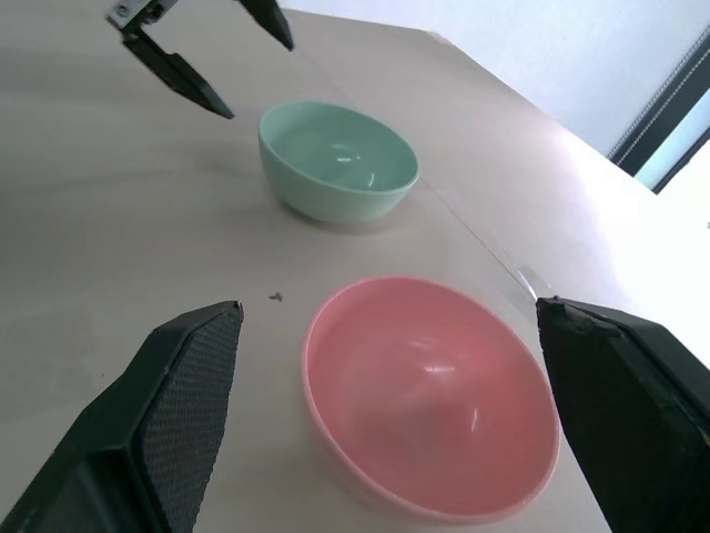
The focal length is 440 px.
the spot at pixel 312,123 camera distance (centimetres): 37.5
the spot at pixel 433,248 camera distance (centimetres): 37.2
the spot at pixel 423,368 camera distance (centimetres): 26.0
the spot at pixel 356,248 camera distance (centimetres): 33.7
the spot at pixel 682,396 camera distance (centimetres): 6.1
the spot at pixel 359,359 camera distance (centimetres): 25.1
